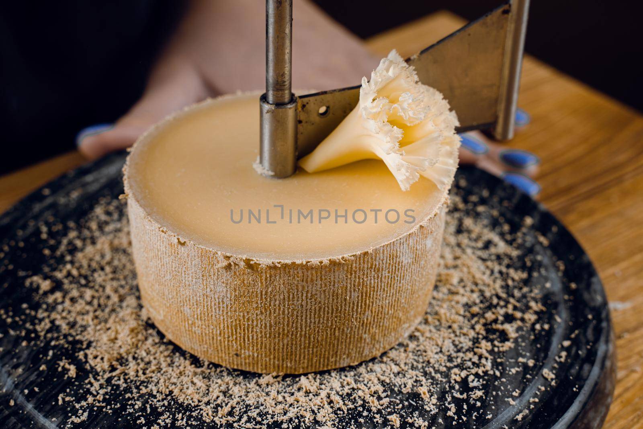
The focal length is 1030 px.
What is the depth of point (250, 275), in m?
0.337
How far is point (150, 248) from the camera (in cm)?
35.5
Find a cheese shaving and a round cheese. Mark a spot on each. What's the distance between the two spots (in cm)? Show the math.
Cheese shaving: at (395, 129), depth ≈ 34.4 cm
Round cheese: at (276, 245), depth ≈ 34.2 cm
Gap in the image plane ≈ 5.6 cm
Depth gap = 34.4 - 34.2 = 0.2 cm
Distance = √(gap in the image plane² + depth gap²) = √(5.6² + 0.2²) = 5.6 cm
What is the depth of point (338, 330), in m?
0.354
